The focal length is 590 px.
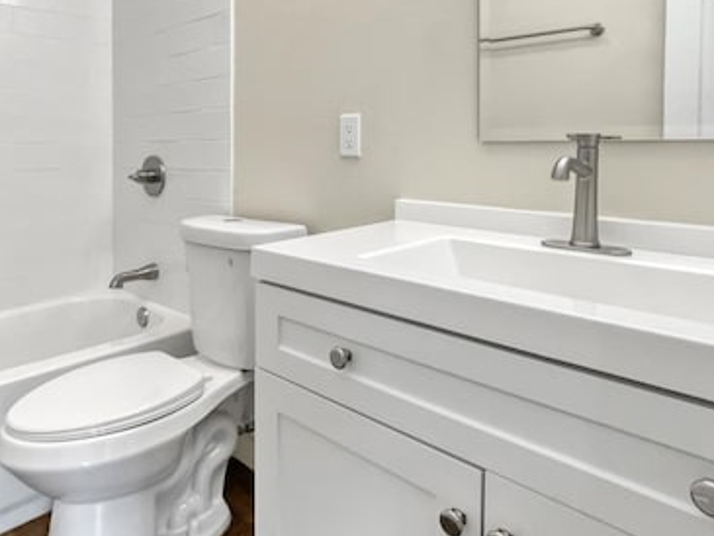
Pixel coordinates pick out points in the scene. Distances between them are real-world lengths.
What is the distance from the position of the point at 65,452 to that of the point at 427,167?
3.33 ft

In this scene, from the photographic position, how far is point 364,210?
5.09 ft

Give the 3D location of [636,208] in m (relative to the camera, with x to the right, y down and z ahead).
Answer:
(0.51, -0.11, 1.14)

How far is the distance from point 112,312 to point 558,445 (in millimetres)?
2072

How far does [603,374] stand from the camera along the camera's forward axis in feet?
2.16

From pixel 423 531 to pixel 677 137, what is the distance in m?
0.79

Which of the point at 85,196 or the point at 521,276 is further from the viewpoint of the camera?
the point at 85,196

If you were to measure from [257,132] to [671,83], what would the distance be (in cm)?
114

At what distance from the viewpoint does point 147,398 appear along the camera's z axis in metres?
1.38

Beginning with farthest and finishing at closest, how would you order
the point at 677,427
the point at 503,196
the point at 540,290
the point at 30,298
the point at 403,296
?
the point at 30,298 → the point at 503,196 → the point at 540,290 → the point at 403,296 → the point at 677,427

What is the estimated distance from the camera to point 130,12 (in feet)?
7.36

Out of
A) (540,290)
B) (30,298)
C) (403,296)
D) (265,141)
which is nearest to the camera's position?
(403,296)

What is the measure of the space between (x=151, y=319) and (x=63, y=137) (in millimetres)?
834

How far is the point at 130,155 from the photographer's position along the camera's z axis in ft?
7.64

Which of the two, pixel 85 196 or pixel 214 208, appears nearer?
pixel 214 208

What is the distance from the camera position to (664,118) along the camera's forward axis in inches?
42.7

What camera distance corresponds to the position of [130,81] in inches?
89.8

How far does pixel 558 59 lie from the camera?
1194 mm

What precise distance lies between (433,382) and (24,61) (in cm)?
210

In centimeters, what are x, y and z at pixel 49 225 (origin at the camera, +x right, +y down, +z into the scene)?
(-124, -17, 229)

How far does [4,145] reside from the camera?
83.4 inches

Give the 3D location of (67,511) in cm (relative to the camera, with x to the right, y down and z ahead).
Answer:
(-68, 57, 137)
